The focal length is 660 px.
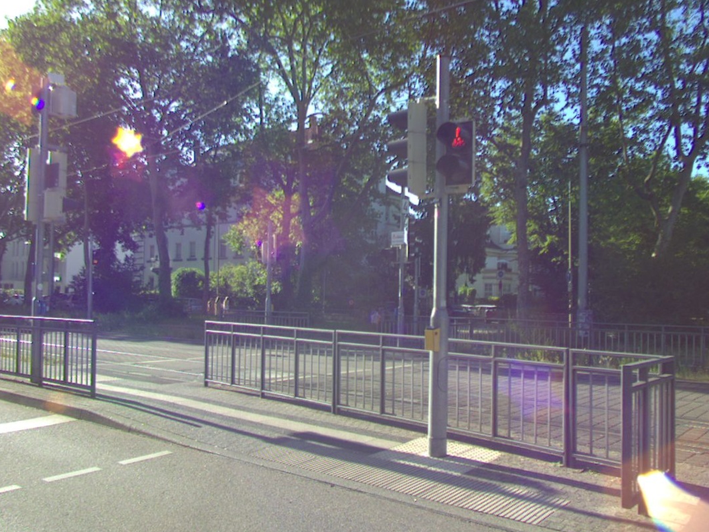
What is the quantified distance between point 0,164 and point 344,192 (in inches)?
1611

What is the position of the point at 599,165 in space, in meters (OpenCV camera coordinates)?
(8.86, -3.56, 24.70)

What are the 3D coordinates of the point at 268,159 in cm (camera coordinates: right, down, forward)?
(-456, -545, 3481)

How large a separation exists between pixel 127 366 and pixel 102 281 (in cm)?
3119

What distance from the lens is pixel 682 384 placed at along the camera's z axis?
1133cm

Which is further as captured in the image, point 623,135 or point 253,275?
point 253,275

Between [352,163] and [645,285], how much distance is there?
635 inches

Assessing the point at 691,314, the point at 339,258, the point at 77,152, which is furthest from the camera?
the point at 339,258

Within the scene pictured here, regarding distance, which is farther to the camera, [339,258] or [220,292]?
[220,292]

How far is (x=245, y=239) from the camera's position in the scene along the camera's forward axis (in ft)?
197

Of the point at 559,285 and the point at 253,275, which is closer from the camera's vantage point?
the point at 559,285

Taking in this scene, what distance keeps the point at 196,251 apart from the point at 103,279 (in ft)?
77.2

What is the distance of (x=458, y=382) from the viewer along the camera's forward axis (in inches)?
436

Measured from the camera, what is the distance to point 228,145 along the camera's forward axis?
42.6 metres

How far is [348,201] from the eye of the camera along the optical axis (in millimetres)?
33078

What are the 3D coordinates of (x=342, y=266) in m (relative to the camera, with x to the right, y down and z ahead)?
(-0.90, 0.07, 48.34)

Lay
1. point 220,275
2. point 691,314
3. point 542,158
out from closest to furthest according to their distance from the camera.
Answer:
point 691,314 → point 542,158 → point 220,275

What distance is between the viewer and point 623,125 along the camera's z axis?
24.9 m

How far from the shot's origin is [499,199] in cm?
4425

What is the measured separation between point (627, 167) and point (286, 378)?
1776cm

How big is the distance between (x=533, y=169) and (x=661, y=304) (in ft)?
20.7

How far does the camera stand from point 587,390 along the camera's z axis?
1054 cm

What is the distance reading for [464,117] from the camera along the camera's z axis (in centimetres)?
571
